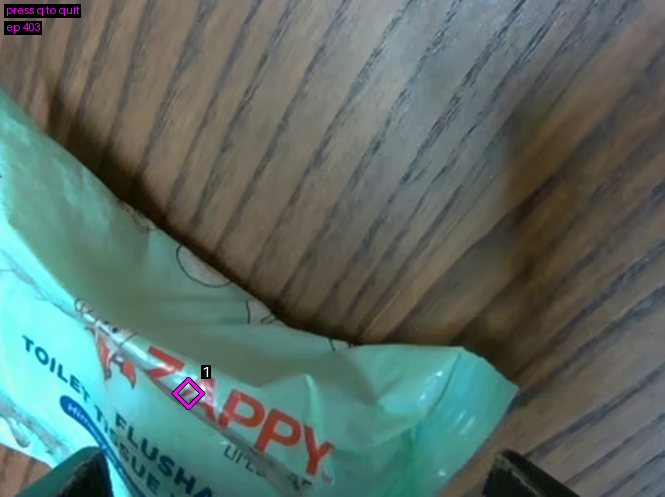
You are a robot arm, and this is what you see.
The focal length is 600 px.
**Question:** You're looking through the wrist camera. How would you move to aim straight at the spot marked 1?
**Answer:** Left by 1.7 centimeters; up by 1.1 centimeters.

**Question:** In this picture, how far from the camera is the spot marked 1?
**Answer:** Around 9.7 centimeters.

